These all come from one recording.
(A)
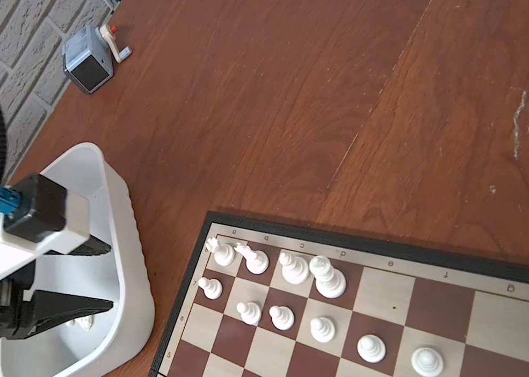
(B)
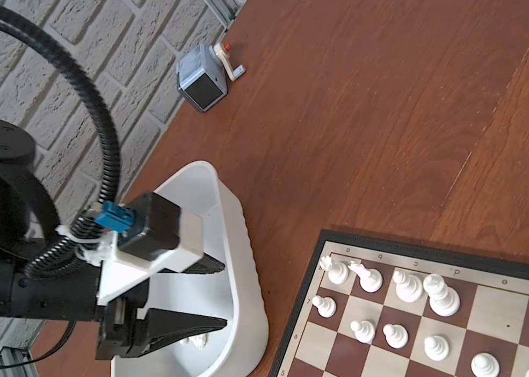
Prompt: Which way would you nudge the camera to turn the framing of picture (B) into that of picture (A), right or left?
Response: right

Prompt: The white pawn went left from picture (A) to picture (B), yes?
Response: no

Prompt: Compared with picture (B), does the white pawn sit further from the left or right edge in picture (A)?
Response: right

